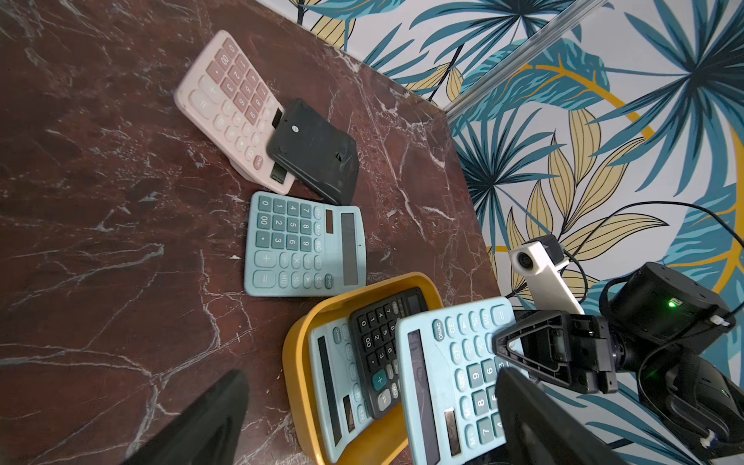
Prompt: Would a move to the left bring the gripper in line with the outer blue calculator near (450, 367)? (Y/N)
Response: N

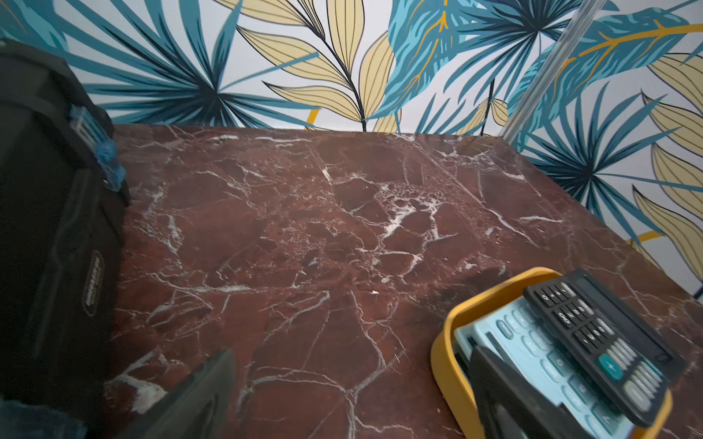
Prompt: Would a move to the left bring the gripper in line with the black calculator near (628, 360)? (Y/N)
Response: N

